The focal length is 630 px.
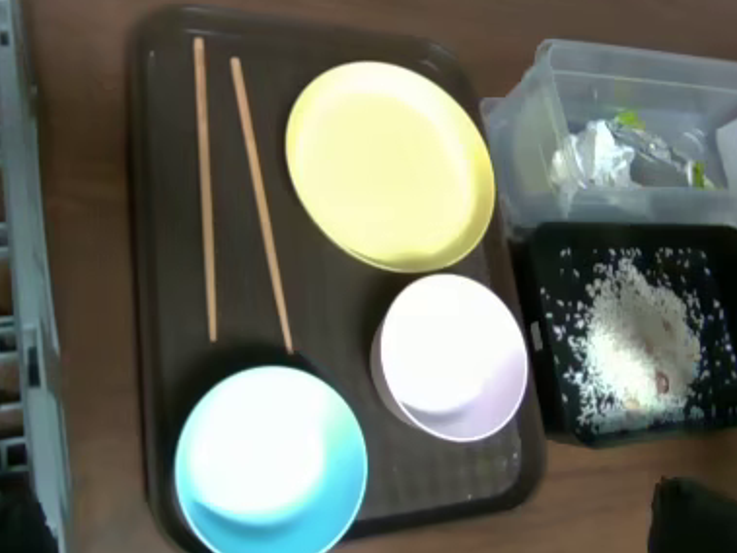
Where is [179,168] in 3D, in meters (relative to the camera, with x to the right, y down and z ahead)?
(-0.138, -0.079, 0.457)

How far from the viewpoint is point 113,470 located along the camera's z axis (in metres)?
0.385

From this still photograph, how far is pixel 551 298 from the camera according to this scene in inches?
22.08

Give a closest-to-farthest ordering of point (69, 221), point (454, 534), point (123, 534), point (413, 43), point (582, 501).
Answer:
1. point (123, 534)
2. point (69, 221)
3. point (454, 534)
4. point (582, 501)
5. point (413, 43)

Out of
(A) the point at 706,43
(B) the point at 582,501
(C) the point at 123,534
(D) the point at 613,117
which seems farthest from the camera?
(A) the point at 706,43

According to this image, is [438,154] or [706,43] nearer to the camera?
[438,154]

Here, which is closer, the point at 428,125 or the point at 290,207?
the point at 290,207

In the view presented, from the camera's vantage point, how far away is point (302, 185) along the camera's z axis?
0.487 m

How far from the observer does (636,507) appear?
1.765ft

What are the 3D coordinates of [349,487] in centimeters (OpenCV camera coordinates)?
(-1.3, 13.5, 40.1)

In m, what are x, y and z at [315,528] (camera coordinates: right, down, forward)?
(-0.034, 0.160, 0.396)

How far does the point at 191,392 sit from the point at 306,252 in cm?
13.4

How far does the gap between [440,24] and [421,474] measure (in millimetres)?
412

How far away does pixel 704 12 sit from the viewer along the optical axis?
792mm

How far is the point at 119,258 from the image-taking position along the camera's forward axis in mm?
424

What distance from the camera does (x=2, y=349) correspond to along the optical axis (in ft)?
1.215

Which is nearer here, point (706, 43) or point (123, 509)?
point (123, 509)

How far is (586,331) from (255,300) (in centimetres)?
29.7

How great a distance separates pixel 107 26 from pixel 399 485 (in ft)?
1.332

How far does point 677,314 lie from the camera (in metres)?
0.618

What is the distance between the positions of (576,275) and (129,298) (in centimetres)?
38.5

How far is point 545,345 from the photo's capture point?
516mm

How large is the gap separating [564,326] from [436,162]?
181 mm
